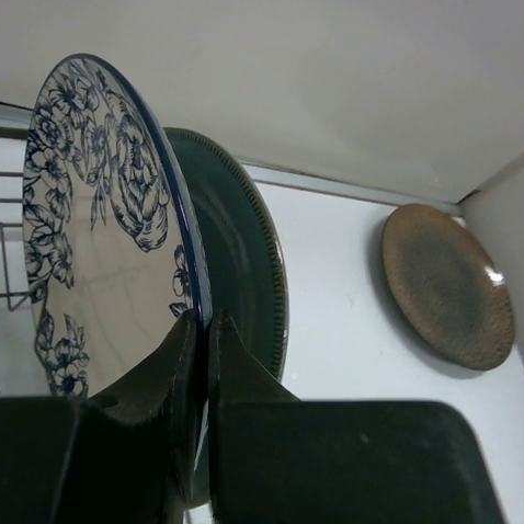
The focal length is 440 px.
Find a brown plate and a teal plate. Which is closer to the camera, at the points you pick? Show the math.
Brown plate: pixel (447, 287), depth ~ 59.8 cm
Teal plate: pixel (238, 232), depth ~ 21.6 cm
Compare the depths: 21.6 < 59.8
Closer to the camera: teal plate
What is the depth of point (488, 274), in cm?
64.2
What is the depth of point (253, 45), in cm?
41.8
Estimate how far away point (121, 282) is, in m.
0.207
